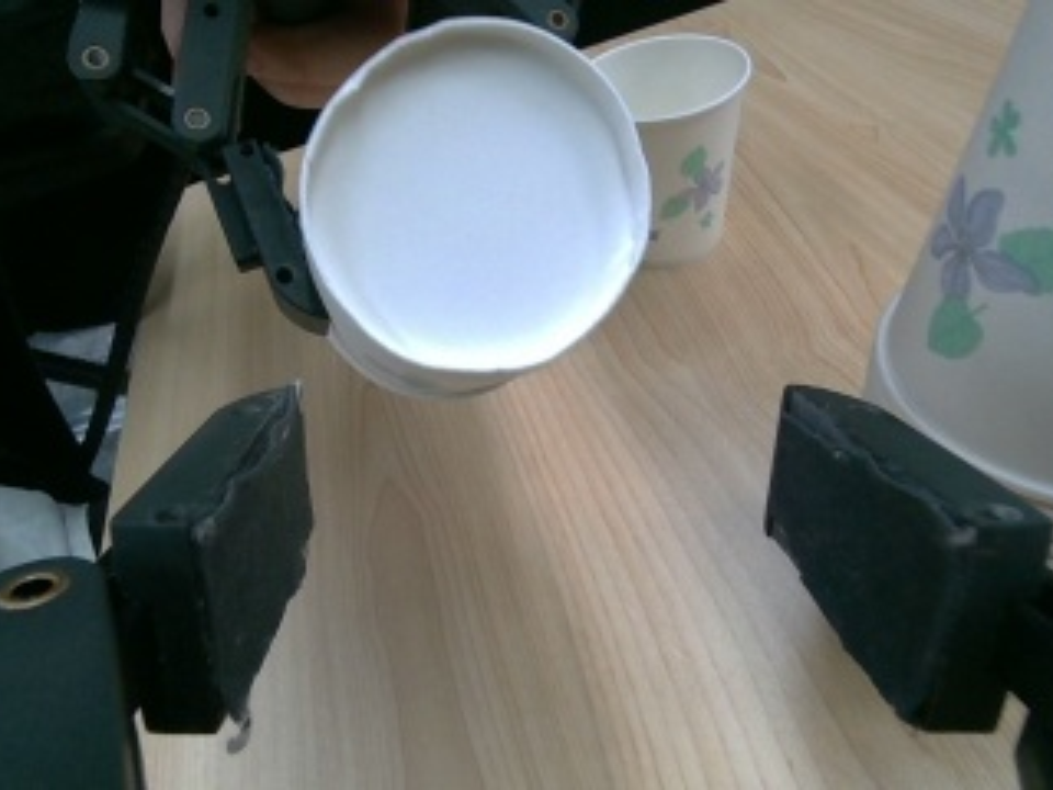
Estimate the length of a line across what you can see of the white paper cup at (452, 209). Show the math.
True size ~ 5.6 cm
Edges: (307, 248), (644, 159)
Apparent size = sqrt((644 - 307)**2 + (248 - 159)**2) = 349 px
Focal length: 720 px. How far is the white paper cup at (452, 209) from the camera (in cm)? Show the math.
Distance from the camera = focal length * true size / apparent size = 720 * 5.6 / 349 = 11.6 cm
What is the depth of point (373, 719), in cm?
22.6
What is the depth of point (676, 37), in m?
0.312
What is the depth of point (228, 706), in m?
0.071
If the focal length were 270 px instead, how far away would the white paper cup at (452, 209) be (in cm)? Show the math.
Distance from the camera = focal length * true size / apparent size = 270 * 5.6 / 349 = 4.3 cm
